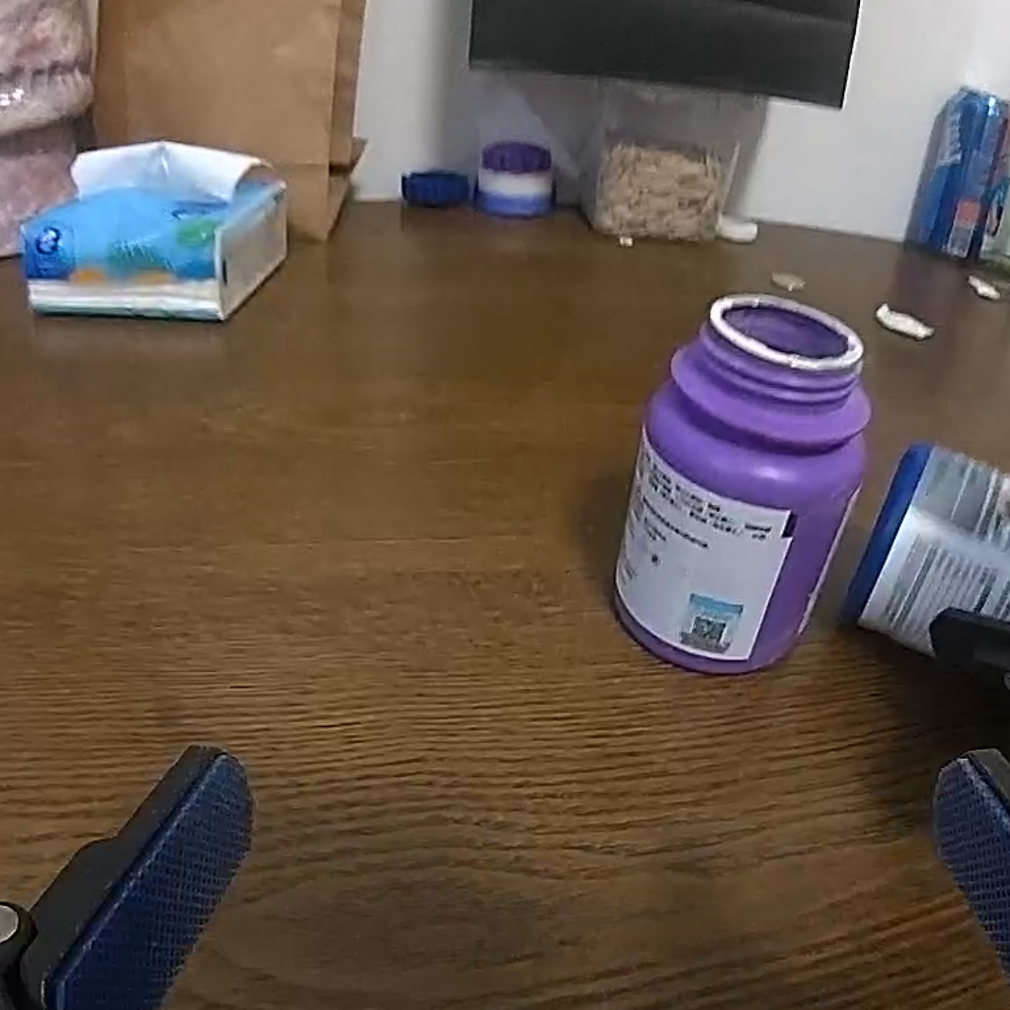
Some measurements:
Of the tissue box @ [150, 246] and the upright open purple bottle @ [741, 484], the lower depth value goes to the upright open purple bottle.
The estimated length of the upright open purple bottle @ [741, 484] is eleven centimetres.
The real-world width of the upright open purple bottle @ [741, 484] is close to six centimetres.
